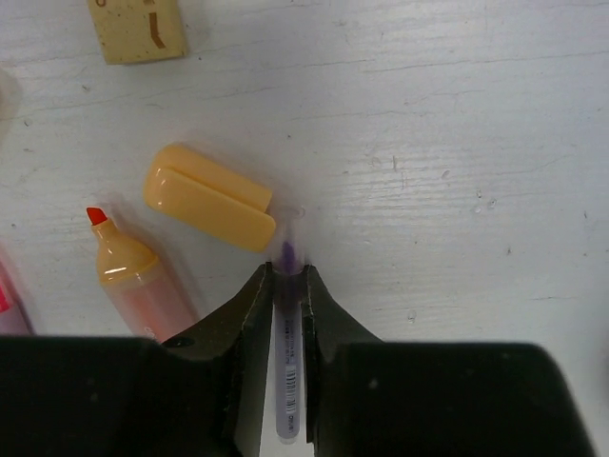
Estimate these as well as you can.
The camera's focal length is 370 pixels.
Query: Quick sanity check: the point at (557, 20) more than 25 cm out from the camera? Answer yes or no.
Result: no
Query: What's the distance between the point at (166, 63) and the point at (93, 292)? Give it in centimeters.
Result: 9.5
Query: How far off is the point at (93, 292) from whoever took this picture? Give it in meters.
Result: 0.151
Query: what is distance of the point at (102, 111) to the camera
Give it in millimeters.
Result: 122
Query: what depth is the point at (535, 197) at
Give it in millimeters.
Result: 138
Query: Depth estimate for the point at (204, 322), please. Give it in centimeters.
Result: 9.0
